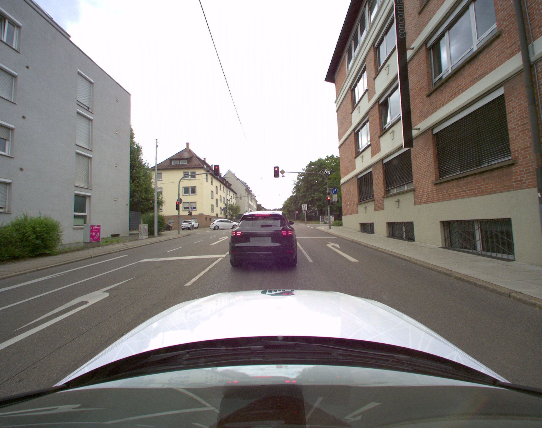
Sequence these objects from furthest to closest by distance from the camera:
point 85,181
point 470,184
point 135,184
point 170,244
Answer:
point 135,184, point 85,181, point 170,244, point 470,184

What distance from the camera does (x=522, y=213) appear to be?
5.31m

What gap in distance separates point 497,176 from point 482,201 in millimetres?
820

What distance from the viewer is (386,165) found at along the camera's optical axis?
11954 millimetres

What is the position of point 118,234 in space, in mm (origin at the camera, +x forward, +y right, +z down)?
(16668, -12816, 1730)

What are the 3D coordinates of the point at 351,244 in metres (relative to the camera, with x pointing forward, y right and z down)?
(10.46, 3.96, 1.60)

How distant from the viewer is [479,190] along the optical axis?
6.45m

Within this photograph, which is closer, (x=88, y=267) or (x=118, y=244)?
(x=88, y=267)

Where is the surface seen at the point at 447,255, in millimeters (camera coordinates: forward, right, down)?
(6476, 5511, 1345)

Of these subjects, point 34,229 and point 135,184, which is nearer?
point 34,229

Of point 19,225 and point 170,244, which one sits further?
point 170,244

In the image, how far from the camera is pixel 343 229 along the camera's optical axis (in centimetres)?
1737

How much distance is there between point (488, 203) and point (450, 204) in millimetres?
1369

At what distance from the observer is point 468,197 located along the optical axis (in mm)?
6790

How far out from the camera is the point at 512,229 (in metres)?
5.53

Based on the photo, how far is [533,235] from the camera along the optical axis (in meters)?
5.10

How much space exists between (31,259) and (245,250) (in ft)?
32.6

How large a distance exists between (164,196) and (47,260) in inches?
1255

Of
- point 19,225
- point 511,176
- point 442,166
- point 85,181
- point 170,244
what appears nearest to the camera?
point 511,176

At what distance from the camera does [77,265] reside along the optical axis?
300 inches

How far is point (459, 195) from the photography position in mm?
7134

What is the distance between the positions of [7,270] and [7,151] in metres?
7.46

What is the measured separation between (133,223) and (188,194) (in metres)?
19.8
